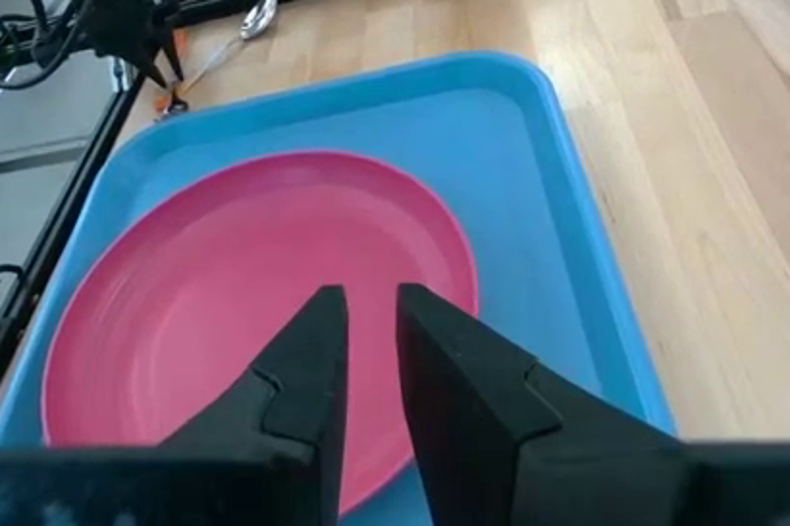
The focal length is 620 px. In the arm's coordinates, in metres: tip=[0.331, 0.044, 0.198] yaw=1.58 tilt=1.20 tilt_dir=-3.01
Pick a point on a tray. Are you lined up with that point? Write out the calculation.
Tray: pixel (584, 212)
Going straight down, the gripper lands: below the picture
Offset right in the picture ≈ 0.082 m
Offset up in the picture ≈ 0.176 m
Picture right, in the arm's axes = (cos(yaw), sin(yaw)) = (cos(1.58), sin(1.58)) = (-0.009, 1.000)
Picture up, in the arm's axes = (-sin(yaw), cos(yaw)) = (-1.000, -0.009)
Move = offset right × picture right + offset up × picture up = 0.082 × (-0.009, 1.000) + 0.176 × (-1.000, -0.009) = (-0.177, 0.080) m
Goal = tip + move = (0.331, 0.044) + (-0.177, 0.080) = (0.154, 0.124) m
Length of the move = √((-0.177)² + 0.080²) = 0.194 m
Lined up (within 0.02 m)? 0.194 ≥ 0.02, so no
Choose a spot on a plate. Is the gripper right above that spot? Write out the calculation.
Plate: pixel (257, 299)
Going straight down, the gripper lands: below the picture
Offset right in the picture ≈ -0.115 m
Offset up in the picture ≈ 0.176 m
Picture right, in the arm's axes = (cos(yaw), sin(yaw)) = (cos(1.58), sin(1.58)) = (-0.009, 1.000)
Picture up, in the arm's axes = (-sin(yaw), cos(yaw)) = (-1.000, -0.009)
Move = offset right × picture right + offset up × picture up = -0.115 × (-0.009, 1.000) + 0.176 × (-1.000, -0.009) = (-0.175, -0.117) m
Goal = tip + move = (0.331, 0.044) + (-0.175, -0.117) = (0.156, -0.073) m
Length of the move = √((-0.175)² + (-0.117)²) = 0.211 m
Lined up (within 0.02 m)? 0.211 ≥ 0.02, so no
